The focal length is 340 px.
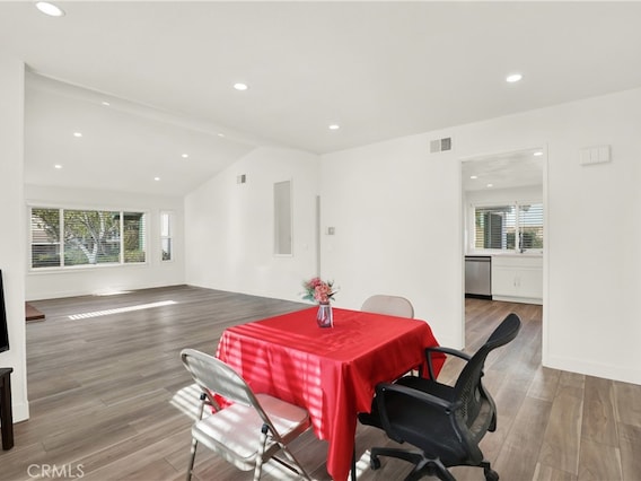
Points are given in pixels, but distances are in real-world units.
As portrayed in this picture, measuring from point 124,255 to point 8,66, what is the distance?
7500 millimetres

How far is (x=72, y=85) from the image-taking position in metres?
3.30

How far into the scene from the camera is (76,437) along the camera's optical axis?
95.1 inches

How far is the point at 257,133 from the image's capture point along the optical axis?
4589 millimetres

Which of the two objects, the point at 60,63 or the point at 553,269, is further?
the point at 553,269

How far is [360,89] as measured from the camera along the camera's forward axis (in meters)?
3.17

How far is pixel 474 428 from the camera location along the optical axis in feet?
5.28

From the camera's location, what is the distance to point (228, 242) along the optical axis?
868 centimetres

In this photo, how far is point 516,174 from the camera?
6000mm

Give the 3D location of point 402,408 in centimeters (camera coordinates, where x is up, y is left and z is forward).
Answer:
(-92, -45, 183)

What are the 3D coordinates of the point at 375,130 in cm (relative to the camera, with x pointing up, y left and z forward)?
(143, -72, 437)

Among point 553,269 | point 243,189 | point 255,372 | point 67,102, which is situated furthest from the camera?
point 243,189

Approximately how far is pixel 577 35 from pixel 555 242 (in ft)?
6.55

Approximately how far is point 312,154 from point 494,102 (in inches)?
129

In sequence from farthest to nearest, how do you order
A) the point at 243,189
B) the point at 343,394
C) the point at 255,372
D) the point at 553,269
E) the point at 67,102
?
the point at 243,189
the point at 67,102
the point at 553,269
the point at 255,372
the point at 343,394

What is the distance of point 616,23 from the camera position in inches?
82.4

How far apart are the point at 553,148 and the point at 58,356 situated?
605cm

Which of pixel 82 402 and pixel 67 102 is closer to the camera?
pixel 82 402

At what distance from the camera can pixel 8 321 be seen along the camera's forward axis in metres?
2.60

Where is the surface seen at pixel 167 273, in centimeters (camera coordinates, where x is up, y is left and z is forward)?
(-96, 437, 994)

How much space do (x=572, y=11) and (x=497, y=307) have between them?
5339 mm

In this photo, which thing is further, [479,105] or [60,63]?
[479,105]

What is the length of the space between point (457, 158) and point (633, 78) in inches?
66.9
